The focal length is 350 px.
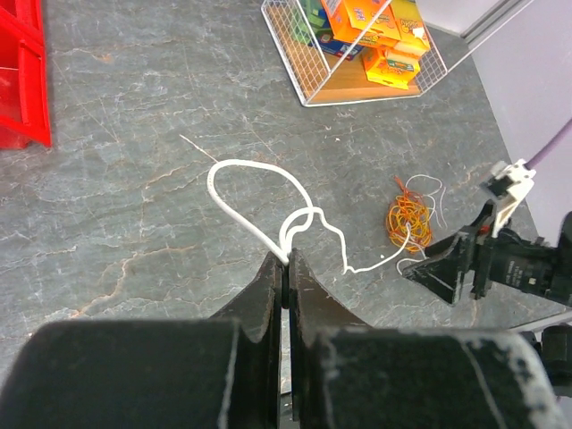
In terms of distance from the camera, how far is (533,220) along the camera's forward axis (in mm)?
795

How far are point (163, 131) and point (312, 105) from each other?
246 mm

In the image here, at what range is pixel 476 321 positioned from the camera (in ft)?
1.935

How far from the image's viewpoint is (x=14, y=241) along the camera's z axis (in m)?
0.339

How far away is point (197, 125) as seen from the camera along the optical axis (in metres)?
0.470

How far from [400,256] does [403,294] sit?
60mm

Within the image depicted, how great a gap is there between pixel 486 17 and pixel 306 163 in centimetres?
72.7

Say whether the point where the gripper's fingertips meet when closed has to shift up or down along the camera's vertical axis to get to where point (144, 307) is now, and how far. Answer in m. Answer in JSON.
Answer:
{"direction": "down", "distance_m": 0.078}

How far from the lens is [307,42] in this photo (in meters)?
0.590

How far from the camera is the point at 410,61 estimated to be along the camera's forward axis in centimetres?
63.6

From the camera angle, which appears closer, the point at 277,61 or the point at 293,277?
the point at 293,277

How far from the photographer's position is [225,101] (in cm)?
50.4

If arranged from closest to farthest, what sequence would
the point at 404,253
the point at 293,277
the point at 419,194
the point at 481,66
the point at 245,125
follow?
the point at 293,277 → the point at 245,125 → the point at 404,253 → the point at 419,194 → the point at 481,66

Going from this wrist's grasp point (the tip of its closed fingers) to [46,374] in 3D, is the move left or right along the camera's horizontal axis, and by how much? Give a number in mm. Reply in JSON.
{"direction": "left", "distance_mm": 20}

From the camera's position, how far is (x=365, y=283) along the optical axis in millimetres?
511

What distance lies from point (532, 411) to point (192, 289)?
1.311 ft

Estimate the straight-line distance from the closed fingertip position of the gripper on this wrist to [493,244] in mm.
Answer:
313

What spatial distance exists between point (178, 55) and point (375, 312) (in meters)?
0.461

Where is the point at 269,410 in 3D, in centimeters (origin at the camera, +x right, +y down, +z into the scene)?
(-0.4, 3.7, 6.7)

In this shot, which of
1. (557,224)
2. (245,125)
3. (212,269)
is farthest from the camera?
(557,224)

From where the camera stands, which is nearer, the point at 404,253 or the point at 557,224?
the point at 404,253

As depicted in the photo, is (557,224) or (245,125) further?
(557,224)

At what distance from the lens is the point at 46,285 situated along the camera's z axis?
339 mm

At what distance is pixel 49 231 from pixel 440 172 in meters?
0.631

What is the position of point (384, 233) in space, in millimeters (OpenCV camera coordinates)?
(148, 29, 559)

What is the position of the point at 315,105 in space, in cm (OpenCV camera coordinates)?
(4.0, -18.0, 57.7)

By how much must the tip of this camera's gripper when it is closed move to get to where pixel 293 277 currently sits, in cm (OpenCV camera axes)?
(0.3, 0.1, -3.6)
